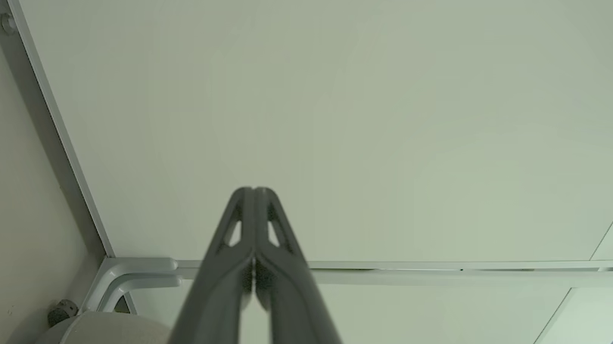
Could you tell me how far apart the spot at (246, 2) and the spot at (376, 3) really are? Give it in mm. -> That's roughly 199 millimetres.
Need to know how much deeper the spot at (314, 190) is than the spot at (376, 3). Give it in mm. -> 166 millimetres farther.
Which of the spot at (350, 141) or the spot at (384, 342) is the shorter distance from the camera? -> Should be the spot at (350, 141).
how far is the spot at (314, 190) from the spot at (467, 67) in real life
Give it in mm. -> Straight line: 339 millimetres.
